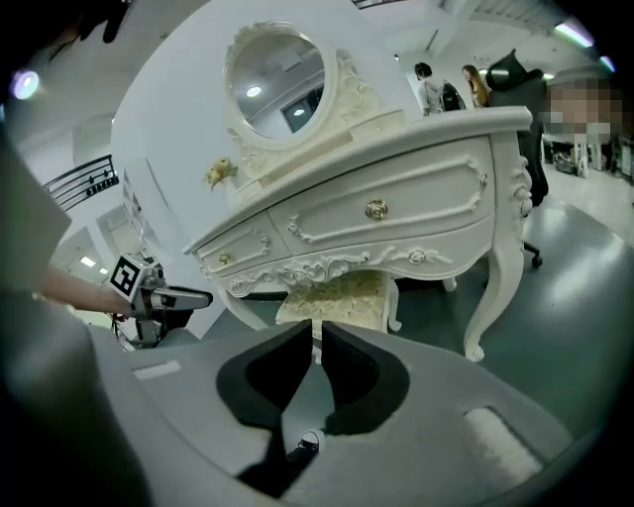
Between the spot at [444, 162] and the stool located at [337, 294], which is further from where the shot was taken?
The stool located at [337, 294] is farther.
Does the spot at [271, 320] sit beyond the 2000 mm mark from the camera?
No
Measure how far the stool located at [337, 294] and the spot at [271, 320] are from each other.
Just about 876 mm.
Check whether the distance from the camera to the spot at [214, 296] exceeds 900 mm.
Yes
How far off is the spot at [451, 185] from whoever took this picture?
The depth is 145 mm.
